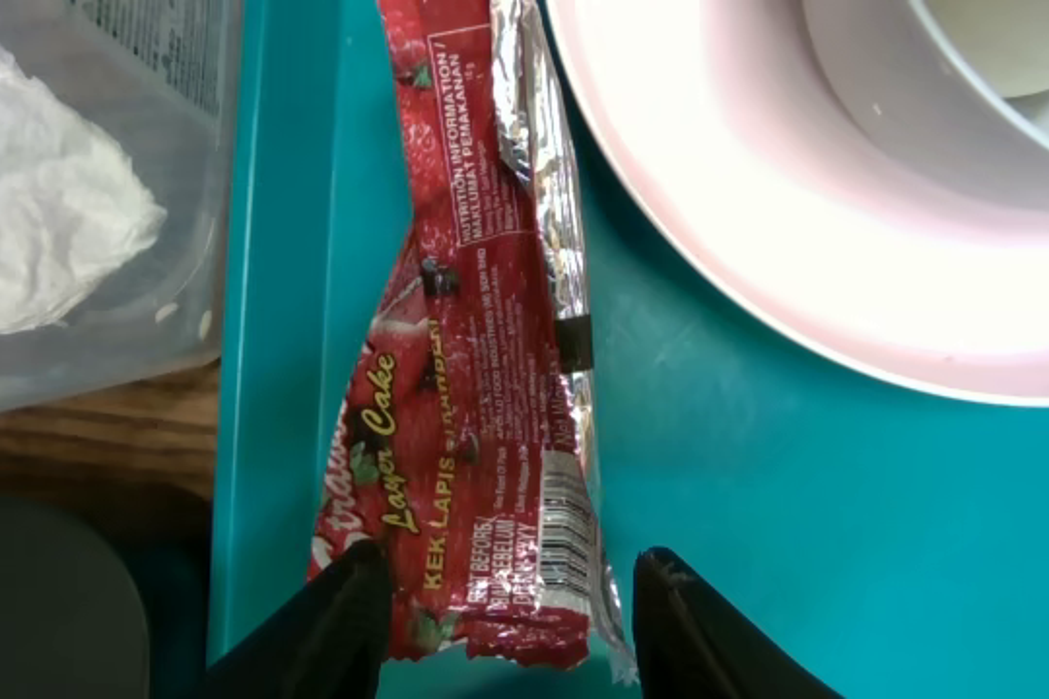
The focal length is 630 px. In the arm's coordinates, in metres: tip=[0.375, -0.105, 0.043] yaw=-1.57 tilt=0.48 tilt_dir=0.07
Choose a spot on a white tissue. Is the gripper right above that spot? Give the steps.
White tissue: pixel (53, 214)
Where the gripper would land: (515, 517)
Offset right in the picture ≈ -0.097 m
Offset up in the picture ≈ 0.062 m
Picture right, in the arm's axes = (cos(yaw), sin(yaw)) = (cos(-1.57), sin(-1.57)) = (0.001, -1.000)
Picture up, in the arm's axes = (-sin(yaw), cos(yaw)) = (1.000, 0.001)
Move = offset right × picture right + offset up × picture up = -0.097 × (0.001, -1.000) + 0.062 × (1.000, 0.001) = (0.062, 0.097) m
Target = tip + move = (0.375, -0.105) + (0.062, 0.097) = (0.437, -0.008) m
Length of the move = √(0.062² + 0.097²) = 0.115 m
Lined up (within 0.02 m)? 0.115 ≥ 0.02, so no
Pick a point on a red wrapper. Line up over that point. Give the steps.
Red wrapper: pixel (455, 482)
Where the gripper would land: (515, 517)
Offset right in the picture ≈ -0.013 m
Offset up in the picture ≈ 0.006 m
Picture right, in the arm's axes = (cos(yaw), sin(yaw)) = (cos(-1.57), sin(-1.57)) = (0.001, -1.000)
Picture up, in the arm's axes = (-sin(yaw), cos(yaw)) = (1.000, 0.001)
Move = offset right × picture right + offset up × picture up = -0.013 × (0.001, -1.000) + 0.006 × (1.000, 0.001) = (0.006, 0.013) m
Target = tip + move = (0.375, -0.105) + (0.006, 0.013) = (0.381, -0.092) m
Length of the move = √(0.006² + 0.013²) = 0.014 m
Lined up already (within 0.02 m)? 0.014 < 0.02, so yes
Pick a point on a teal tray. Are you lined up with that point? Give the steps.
Teal tray: pixel (904, 521)
Where the gripper would land: (515, 517)
Offset right in the picture ≈ 0.087 m
Offset up in the picture ≈ -0.003 m
Picture right, in the arm's axes = (cos(yaw), sin(yaw)) = (cos(-1.57), sin(-1.57)) = (0.001, -1.000)
Picture up, in the arm's axes = (-sin(yaw), cos(yaw)) = (1.000, 0.001)
Move = offset right × picture right + offset up × picture up = 0.087 × (0.001, -1.000) + (-0.003) × (1.000, 0.001) = (-0.003, -0.087) m
Target = tip + move = (0.375, -0.105) + (-0.003, -0.087) = (0.372, -0.192) m
Length of the move = √((-0.003)² + (-0.087)²) = 0.087 m
Lined up (within 0.02 m)? 0.087 ≥ 0.02, so no
